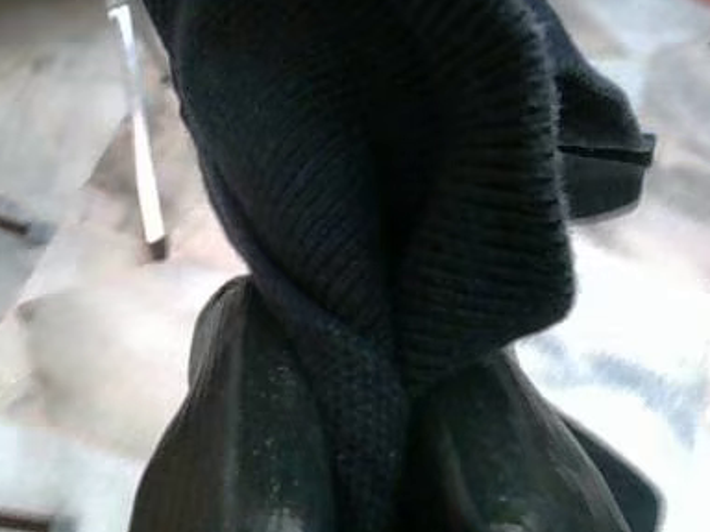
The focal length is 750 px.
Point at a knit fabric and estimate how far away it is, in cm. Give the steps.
Pixel: (363, 65)
Endpoints: (241, 252), (558, 162)
Size in the image = √((558 - 241)² + (252 - 162)²) = 330 px
True size ≈ 2.9 cm
Distance from the camera = focal length · true size / size in the image = 750 · 2.9 / 330 = 6.6 cm
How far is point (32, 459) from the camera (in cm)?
87.0
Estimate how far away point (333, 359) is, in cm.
6.2
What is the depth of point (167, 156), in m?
1.212
